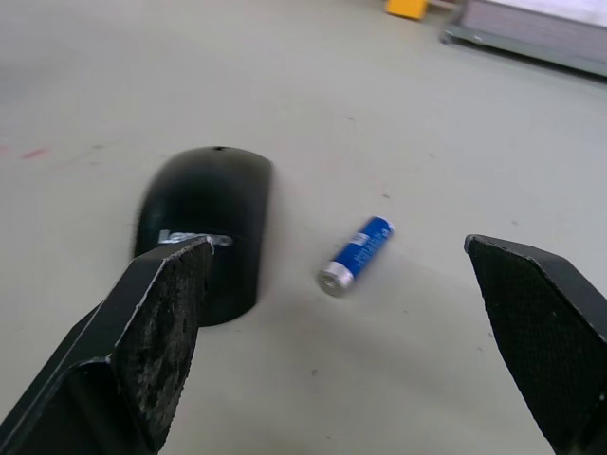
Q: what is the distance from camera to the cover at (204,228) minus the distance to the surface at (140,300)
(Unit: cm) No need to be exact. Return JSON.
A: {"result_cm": 10}
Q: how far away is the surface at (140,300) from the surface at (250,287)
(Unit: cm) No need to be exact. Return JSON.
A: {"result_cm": 9}
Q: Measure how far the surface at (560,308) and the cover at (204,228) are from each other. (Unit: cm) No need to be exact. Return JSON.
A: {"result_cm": 13}
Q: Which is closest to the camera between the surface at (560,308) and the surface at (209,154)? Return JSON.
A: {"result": "surface at (560,308)"}
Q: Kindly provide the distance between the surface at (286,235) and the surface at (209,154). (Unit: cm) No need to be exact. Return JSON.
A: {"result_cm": 7}
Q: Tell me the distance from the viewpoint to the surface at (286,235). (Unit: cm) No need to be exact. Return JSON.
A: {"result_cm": 19}
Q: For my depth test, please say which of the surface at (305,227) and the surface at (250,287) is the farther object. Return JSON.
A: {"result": "surface at (305,227)"}
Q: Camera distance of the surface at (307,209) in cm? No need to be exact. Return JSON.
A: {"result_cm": 20}
